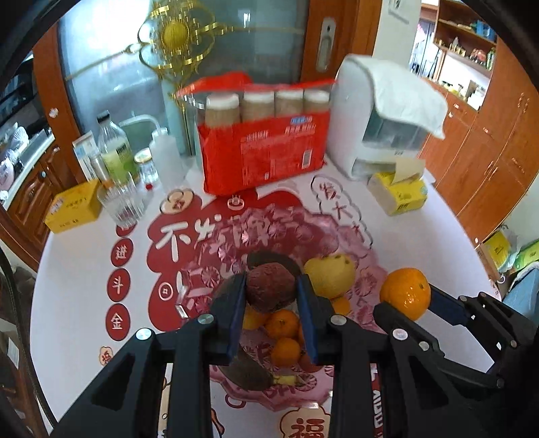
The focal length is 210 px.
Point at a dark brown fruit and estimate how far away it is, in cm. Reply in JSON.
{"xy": [270, 291], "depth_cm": 10.7}
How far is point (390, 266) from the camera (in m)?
0.338
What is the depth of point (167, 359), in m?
0.065
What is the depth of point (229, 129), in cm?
30.5
